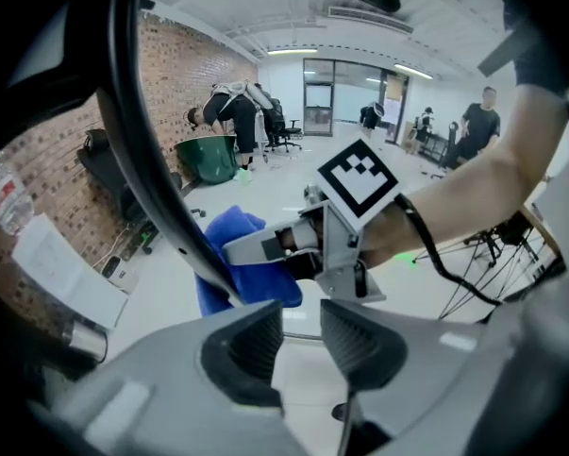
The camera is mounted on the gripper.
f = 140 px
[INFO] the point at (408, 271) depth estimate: 0.7 m
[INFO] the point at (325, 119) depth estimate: 4.0 m
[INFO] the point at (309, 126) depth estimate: 4.3 m
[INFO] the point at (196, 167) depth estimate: 1.5 m
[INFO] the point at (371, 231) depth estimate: 0.1 m
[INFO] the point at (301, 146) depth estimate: 3.0 m
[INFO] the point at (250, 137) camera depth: 1.5 m
